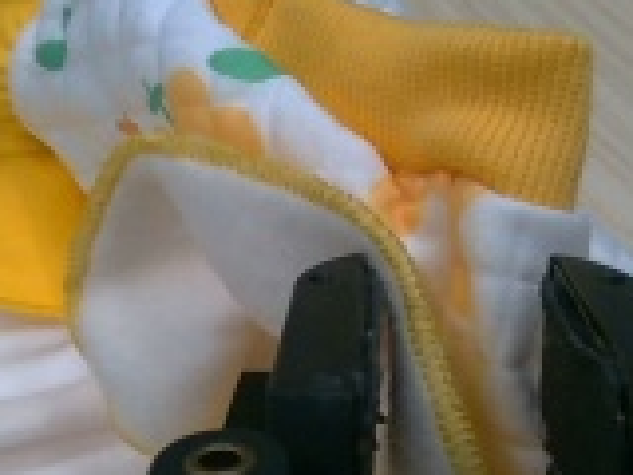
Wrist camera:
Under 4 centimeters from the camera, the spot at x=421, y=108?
No.
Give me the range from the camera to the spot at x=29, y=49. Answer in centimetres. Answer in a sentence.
I'd say 17.2 centimeters.
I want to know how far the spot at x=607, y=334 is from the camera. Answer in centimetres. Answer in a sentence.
The camera is 7.7 centimeters from the spot at x=607, y=334.
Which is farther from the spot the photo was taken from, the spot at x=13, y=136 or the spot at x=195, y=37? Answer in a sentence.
The spot at x=13, y=136 is further away.
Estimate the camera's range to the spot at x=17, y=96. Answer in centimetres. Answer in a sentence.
Its depth is about 17.4 centimeters.
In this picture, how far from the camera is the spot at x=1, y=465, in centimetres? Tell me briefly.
About 17.8 centimeters.
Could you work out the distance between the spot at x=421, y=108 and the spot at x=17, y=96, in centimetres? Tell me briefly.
Close to 10.1 centimeters.
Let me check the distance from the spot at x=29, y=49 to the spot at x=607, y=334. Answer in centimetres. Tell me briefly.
Looks like 13.3 centimeters.
